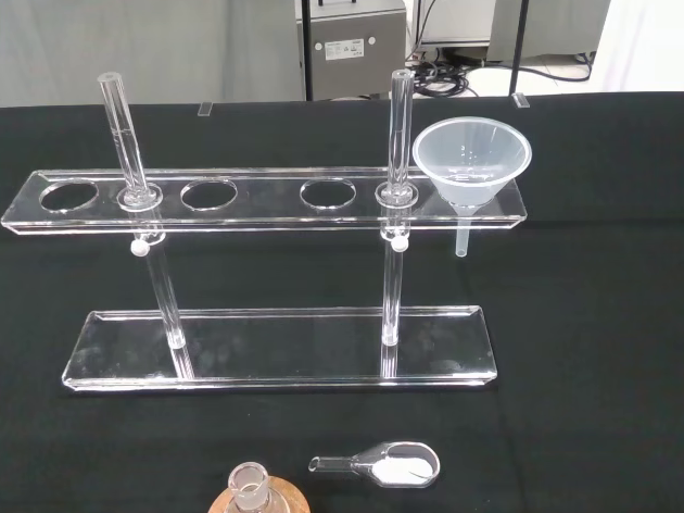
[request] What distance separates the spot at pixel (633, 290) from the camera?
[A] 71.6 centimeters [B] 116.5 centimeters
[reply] A
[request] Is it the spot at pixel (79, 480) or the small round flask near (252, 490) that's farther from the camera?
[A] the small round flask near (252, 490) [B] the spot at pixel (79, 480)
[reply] B
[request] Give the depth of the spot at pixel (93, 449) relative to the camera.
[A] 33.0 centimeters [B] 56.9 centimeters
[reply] B
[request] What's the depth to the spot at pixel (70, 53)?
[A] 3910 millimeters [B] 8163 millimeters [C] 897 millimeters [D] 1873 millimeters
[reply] D
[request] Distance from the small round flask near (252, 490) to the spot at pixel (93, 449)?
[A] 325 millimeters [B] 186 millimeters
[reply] B
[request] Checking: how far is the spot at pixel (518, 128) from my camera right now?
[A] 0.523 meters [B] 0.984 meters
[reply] B
